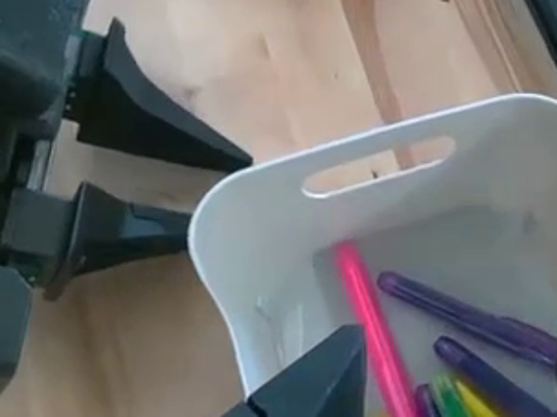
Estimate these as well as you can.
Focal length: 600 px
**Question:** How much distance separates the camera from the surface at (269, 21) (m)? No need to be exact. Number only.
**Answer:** 0.32

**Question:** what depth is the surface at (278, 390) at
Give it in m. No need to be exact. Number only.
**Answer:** 0.08

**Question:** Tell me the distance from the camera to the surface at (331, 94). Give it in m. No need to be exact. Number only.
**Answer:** 0.30

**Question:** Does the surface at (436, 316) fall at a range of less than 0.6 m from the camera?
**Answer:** yep

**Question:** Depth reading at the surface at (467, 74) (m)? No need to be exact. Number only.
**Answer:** 0.29

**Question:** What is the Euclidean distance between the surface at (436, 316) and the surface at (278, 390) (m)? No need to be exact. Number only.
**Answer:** 0.18

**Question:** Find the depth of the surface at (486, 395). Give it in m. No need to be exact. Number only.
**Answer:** 0.23

